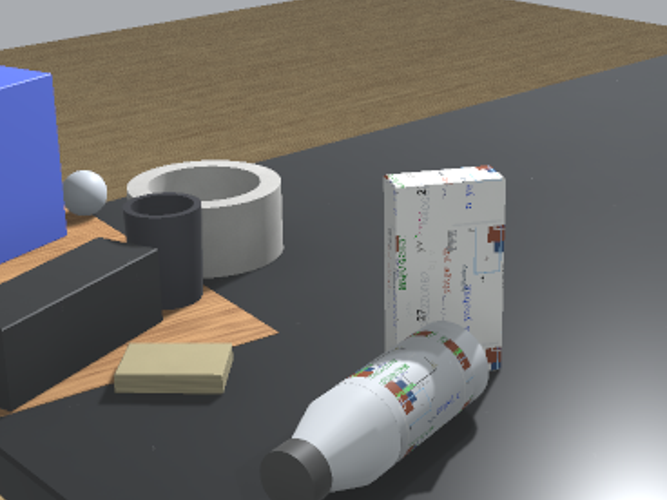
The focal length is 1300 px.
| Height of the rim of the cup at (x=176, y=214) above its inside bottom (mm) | 57 |
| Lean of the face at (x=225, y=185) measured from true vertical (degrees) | 0 |
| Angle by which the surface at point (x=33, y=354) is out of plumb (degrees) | 0 |
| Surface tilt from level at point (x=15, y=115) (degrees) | 90 |
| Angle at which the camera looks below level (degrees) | 21 |
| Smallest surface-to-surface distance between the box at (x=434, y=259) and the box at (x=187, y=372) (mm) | 85 |
